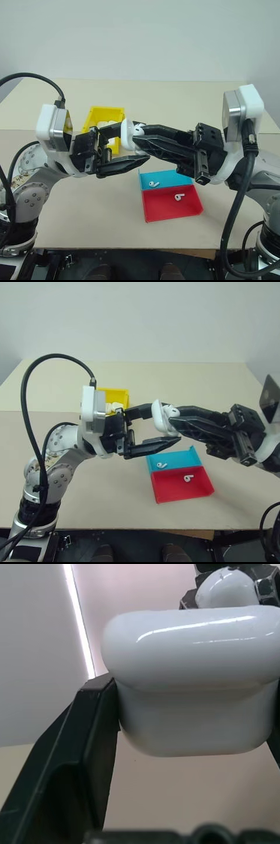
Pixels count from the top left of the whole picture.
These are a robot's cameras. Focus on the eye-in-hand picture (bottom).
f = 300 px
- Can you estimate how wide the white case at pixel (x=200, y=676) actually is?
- 0.045 m
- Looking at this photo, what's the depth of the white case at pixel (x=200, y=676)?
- 0.076 m
